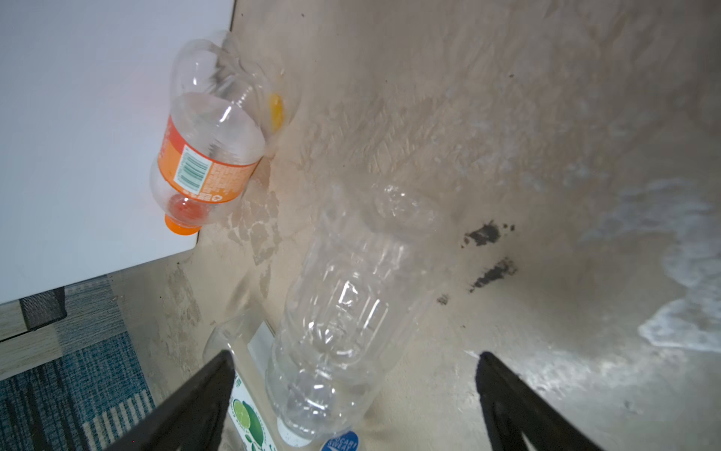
distant one of the point at (96,327), the point at (654,34) ... the point at (96,327)
camera depth of the point at (171,59) ... 175 mm
the point at (591,348) depth (from camera) ... 101 mm
deeper of the point at (92,376) and the point at (457,398) ... the point at (92,376)
